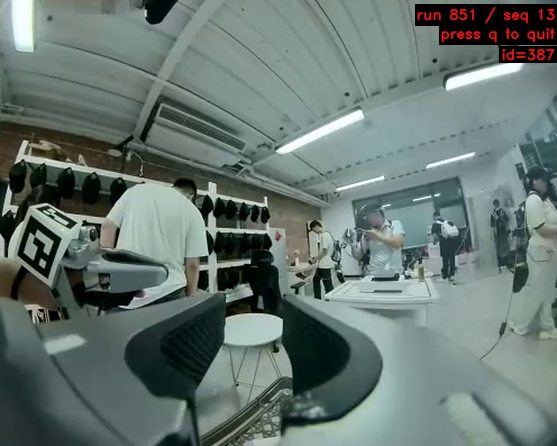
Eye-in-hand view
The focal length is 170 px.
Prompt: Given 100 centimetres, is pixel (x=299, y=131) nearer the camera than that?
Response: no

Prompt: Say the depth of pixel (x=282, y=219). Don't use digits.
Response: three hundred ninety-six centimetres

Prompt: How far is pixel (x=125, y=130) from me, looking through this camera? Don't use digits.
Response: one hundred fifty-seven centimetres

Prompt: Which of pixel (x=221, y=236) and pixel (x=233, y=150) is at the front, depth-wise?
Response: pixel (x=221, y=236)

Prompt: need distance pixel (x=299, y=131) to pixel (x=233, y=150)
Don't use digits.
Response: one hundred centimetres

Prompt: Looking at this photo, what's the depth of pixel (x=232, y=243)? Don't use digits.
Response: one hundred ninety-four centimetres

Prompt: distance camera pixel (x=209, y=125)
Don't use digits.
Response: one hundred seventy-one centimetres

